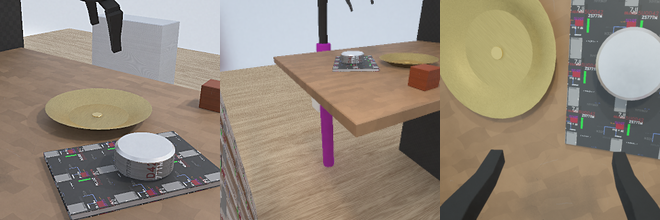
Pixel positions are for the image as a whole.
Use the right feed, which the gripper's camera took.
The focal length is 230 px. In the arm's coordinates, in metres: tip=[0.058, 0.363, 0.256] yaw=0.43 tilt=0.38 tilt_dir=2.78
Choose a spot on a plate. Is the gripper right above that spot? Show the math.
Plate: at (474, 60)
Going straight down, the gripper lands at: (604, 98)
Offset right in the image ~ -0.212 m
Offset up in the image ~ 0.043 m
Image right, in the arm's axes = (cos(yaw), sin(yaw)) = (cos(0.43), sin(0.43)) = (0.909, 0.417)
Image up, in the arm's axes = (-sin(yaw), cos(yaw)) = (-0.417, 0.909)
Move = offset right * image right + offset up * image up = -0.212 * (0.909, 0.417) + 0.043 * (-0.417, 0.909) = (-0.211, -0.049) m
Goal = tip + move = (0.058, 0.363) + (-0.211, -0.049) = (-0.153, 0.314) m
Length of the move = sqrt((-0.211)**2 + (-0.049)**2) = 0.217 m
Lined up (within 0.02 m)? 0.217 >= 0.02, so no
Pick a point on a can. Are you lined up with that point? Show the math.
Can: at (632, 63)
Going straight down, the gripper lands at: (604, 98)
Offset right in the image ~ 0.036 m
Offset up in the image ~ 0.052 m
Image right, in the arm's axes = (cos(yaw), sin(yaw)) = (cos(0.43), sin(0.43)) = (0.909, 0.417)
Image up, in the arm's axes = (-sin(yaw), cos(yaw)) = (-0.417, 0.909)
Move = offset right * image right + offset up * image up = 0.036 * (0.909, 0.417) + 0.052 * (-0.417, 0.909) = (0.011, 0.062) m
Goal = tip + move = (0.058, 0.363) + (0.011, 0.062) = (0.069, 0.425) m
Length of the move = sqrt(0.011**2 + 0.062**2) = 0.063 m
Lined up (within 0.02 m)? 0.063 >= 0.02, so no
